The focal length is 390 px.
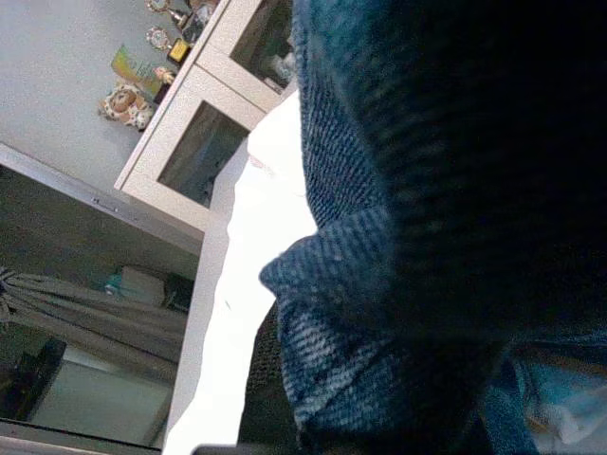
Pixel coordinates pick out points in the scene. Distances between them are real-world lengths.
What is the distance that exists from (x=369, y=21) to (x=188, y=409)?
0.449m

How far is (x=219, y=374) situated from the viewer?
0.400 m

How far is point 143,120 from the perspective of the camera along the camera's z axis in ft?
3.862

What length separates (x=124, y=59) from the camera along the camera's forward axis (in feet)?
3.806

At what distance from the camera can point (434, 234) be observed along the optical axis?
0.051 m

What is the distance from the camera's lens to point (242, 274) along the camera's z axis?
18.93 inches

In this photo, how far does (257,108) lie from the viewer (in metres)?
1.033

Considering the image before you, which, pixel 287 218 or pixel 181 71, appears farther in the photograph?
pixel 181 71

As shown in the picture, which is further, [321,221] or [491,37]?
[321,221]

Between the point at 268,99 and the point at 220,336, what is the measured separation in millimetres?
762

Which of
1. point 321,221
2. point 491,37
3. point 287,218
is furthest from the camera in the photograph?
point 287,218

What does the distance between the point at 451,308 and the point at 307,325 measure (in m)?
0.024

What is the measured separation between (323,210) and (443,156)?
27 millimetres

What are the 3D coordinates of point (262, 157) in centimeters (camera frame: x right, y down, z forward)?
(-7.4, -11.6, 63.7)

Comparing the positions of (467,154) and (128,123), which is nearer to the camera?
(467,154)

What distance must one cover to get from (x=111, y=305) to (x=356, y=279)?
4.372 ft

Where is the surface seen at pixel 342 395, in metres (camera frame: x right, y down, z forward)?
(0.006, 0.027, 0.062)

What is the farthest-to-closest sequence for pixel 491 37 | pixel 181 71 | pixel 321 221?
pixel 181 71, pixel 321 221, pixel 491 37

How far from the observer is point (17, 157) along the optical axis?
1178mm

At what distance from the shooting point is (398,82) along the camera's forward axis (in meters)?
0.051

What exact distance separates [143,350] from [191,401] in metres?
0.926

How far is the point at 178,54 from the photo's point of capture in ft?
3.825

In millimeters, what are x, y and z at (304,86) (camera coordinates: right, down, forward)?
(0, -23, 63)
